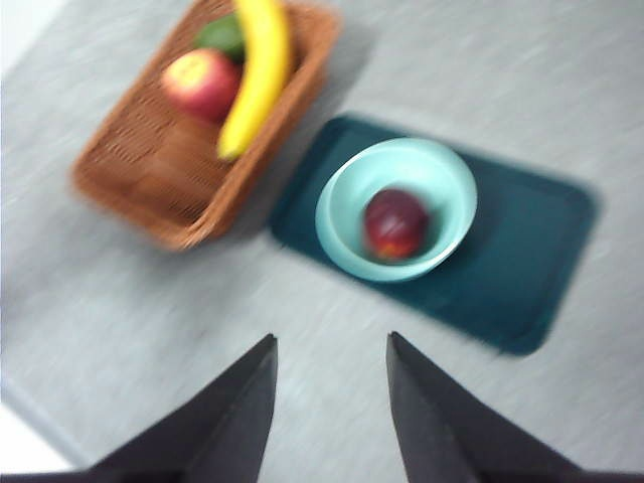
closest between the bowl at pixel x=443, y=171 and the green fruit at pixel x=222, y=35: the bowl
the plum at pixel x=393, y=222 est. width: 5.2 cm
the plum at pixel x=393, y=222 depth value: 35.8 cm
